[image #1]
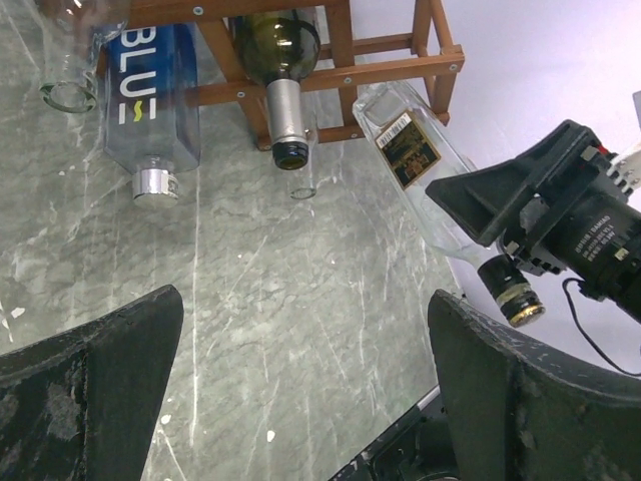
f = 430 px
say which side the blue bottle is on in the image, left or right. left
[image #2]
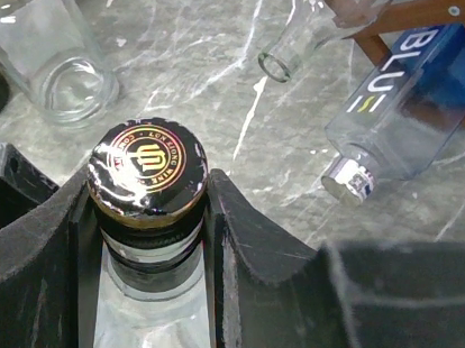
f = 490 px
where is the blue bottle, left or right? right
